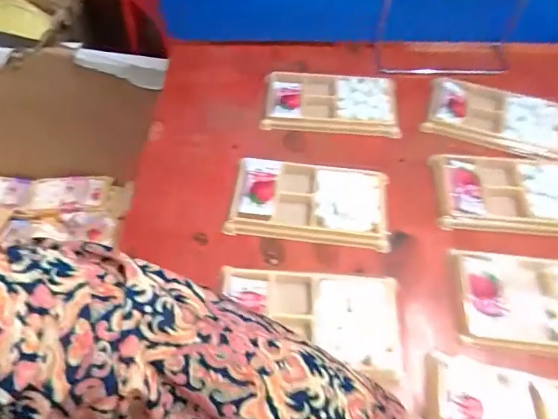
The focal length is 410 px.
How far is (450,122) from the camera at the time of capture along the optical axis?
0.420 metres

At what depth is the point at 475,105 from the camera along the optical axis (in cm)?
42.9

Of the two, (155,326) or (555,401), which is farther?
(555,401)

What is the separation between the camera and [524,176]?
1.234 feet

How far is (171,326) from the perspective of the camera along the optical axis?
15.0 centimetres

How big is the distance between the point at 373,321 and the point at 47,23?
146.3cm

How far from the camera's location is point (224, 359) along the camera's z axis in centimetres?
15.3

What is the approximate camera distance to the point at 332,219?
1.135 feet

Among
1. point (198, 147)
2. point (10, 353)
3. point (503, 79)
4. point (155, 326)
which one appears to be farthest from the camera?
point (503, 79)

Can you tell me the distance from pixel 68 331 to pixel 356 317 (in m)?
0.213

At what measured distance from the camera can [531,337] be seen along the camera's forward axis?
295 millimetres

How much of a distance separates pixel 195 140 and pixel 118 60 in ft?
0.840

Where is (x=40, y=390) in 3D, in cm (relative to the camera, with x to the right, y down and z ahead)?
(-7.6, 5.7, 13.1)

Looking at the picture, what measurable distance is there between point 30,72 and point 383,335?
2.060 feet

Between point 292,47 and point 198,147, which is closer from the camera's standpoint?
point 198,147

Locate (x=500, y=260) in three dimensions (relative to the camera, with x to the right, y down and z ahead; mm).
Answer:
(177, 41, 328)

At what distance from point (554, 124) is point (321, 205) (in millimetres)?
263

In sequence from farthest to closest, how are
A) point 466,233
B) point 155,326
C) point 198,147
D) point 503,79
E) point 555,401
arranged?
point 503,79 > point 198,147 > point 466,233 > point 555,401 > point 155,326

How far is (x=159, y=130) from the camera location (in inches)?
16.38

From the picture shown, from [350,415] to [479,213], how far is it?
0.833ft

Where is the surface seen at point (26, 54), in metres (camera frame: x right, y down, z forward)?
(-0.366, -0.224, 0.594)

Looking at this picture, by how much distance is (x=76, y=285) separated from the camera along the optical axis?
0.147m

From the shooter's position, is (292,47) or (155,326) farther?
(292,47)
